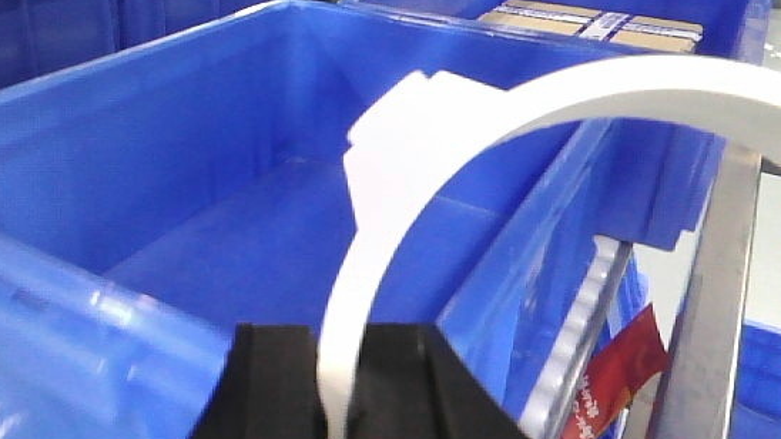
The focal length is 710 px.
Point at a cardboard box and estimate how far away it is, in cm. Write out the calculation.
Position in the image: (579, 22)
Edge pixels: (492, 10), (699, 40)
Apparent span = √((699 − 492)² + (40 − 10)²) = 209 px
Actual span ≈ 24.6 cm
Distance from the camera = focal length × actual span ÷ apparent span = 710 × 24.6 ÷ 209 = 83.6 cm
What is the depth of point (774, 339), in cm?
107.4
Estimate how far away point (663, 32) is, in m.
0.847
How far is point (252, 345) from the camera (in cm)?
10.8
